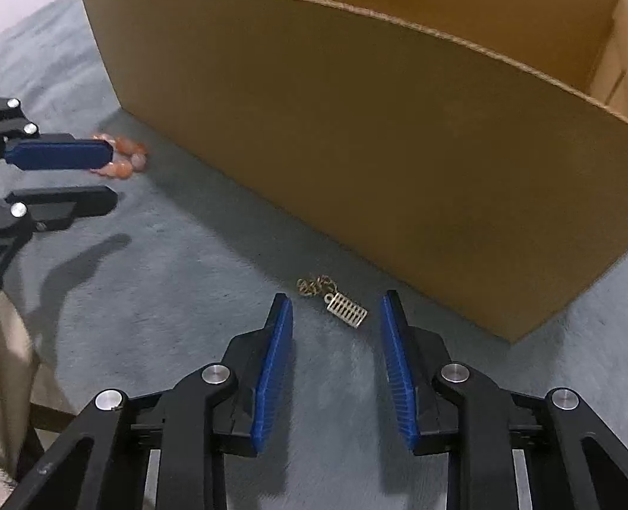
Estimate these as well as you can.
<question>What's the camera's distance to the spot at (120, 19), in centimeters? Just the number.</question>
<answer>13.5</answer>
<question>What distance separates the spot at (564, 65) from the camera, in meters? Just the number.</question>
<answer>0.195</answer>
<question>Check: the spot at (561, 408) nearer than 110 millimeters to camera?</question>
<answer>Yep.</answer>
